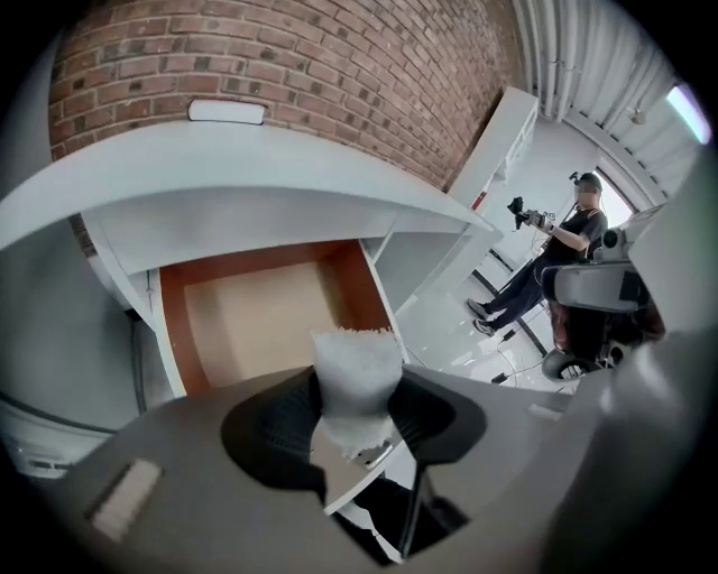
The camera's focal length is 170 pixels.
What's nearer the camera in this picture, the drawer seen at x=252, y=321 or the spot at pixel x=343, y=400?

The spot at pixel x=343, y=400

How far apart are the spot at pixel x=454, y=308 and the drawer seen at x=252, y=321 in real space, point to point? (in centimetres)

Roughly 167.2 centimetres

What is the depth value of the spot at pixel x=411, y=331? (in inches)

Roughly 41.7 inches

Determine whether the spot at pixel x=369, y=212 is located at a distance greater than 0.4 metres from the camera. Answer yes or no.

No

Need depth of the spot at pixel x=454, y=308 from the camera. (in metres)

Roughly 1.469 metres

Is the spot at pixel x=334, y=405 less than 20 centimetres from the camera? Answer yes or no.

Yes

